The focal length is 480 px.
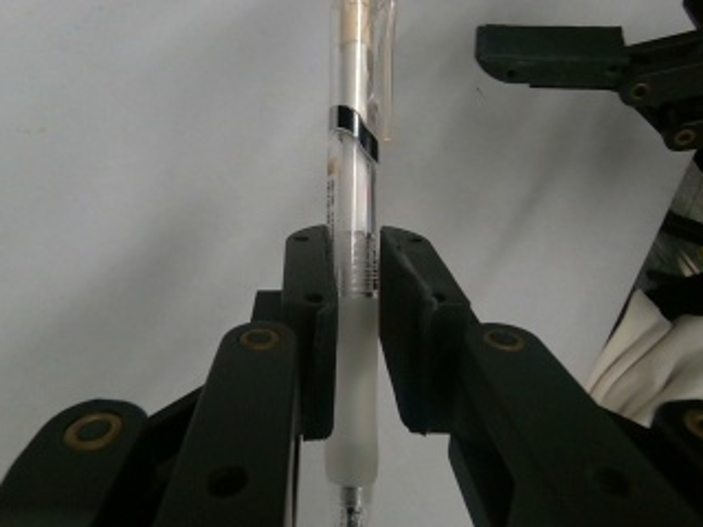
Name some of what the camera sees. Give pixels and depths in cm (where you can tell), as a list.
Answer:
- white worktop (75,165): 13.6 cm
- clear plastic pen (352,198)

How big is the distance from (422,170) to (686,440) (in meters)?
0.147

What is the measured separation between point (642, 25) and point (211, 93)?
10.19 inches

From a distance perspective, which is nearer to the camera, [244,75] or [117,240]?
[117,240]

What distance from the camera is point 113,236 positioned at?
5.45 inches

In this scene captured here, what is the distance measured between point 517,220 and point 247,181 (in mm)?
121

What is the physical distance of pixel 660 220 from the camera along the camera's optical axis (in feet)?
0.858

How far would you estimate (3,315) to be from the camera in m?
0.123

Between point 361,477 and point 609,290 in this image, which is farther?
point 609,290

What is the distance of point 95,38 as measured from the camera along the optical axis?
0.143m

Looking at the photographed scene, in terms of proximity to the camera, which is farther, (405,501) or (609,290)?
(609,290)

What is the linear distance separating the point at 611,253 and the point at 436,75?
0.123m

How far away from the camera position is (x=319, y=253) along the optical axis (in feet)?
0.311

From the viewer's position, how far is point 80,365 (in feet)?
0.428

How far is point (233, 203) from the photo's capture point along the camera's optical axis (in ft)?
0.514

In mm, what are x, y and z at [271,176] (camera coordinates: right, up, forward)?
(-28, 30, 164)

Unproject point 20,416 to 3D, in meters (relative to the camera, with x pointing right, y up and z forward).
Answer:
(-0.089, -0.041, 0.122)

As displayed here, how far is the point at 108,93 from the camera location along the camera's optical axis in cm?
14.3
